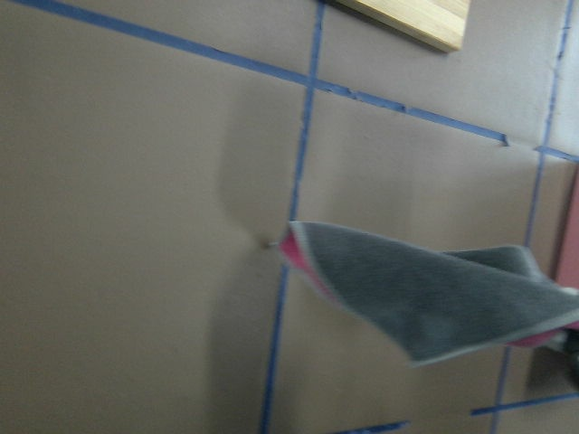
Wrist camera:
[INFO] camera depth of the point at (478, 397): 61.8 cm.
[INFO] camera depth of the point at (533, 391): 67.7 cm.
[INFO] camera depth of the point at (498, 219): 58.7 cm.
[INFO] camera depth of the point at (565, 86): 61.6 cm.
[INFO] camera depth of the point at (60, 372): 36.4 cm.
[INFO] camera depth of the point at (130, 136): 36.3 cm.
